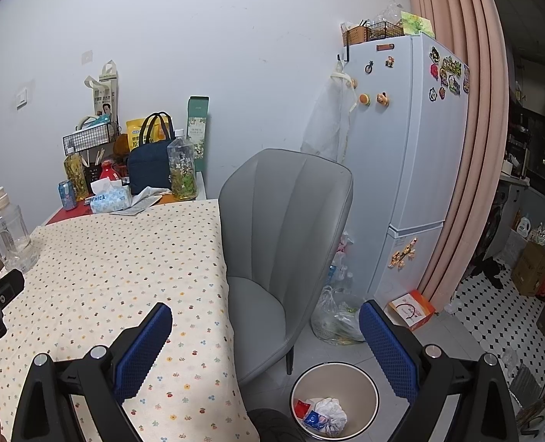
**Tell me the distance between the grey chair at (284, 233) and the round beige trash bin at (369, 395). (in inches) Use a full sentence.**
The grey chair at (284, 233) and the round beige trash bin at (369, 395) are 22.0 inches apart.

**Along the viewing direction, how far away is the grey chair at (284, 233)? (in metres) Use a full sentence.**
The camera is separated from the grey chair at (284, 233) by 0.725 metres.

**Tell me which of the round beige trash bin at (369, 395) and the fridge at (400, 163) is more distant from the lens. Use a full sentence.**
In this photo, of the round beige trash bin at (369, 395) and the fridge at (400, 163), the more distant one is the fridge.

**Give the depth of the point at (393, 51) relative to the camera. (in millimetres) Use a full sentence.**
From the lens, the point at (393, 51) is about 706 millimetres away.

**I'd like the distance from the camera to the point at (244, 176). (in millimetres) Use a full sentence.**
The point at (244, 176) lies at roughly 793 millimetres from the camera.

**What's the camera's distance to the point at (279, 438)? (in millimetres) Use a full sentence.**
Measured from the camera, the point at (279, 438) is 295 millimetres away.

